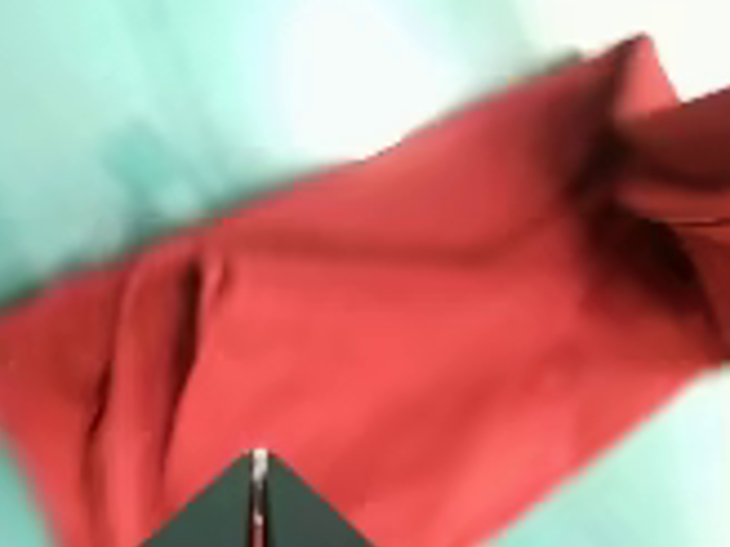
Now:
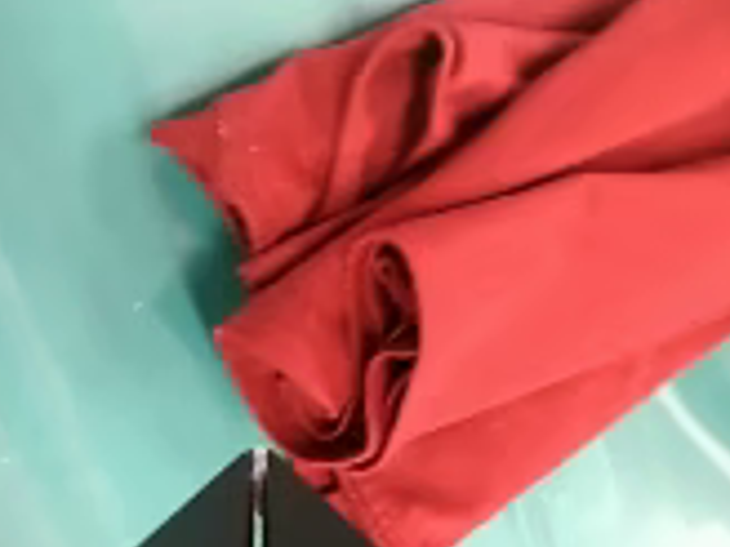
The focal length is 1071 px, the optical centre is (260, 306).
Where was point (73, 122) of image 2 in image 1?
out of view
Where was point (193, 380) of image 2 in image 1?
out of view
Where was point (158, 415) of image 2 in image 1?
out of view
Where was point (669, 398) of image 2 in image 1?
out of view
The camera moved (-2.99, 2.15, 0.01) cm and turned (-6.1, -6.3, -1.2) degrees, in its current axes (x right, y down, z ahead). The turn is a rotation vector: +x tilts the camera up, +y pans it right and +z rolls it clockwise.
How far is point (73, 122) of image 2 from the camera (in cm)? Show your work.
Match in image 1: out of view, so can't triangulate
Estimated depth ≈ 32.0 cm
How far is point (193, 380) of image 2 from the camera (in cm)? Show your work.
Match in image 1: out of view, so can't triangulate
Estimated depth ≈ 34.6 cm
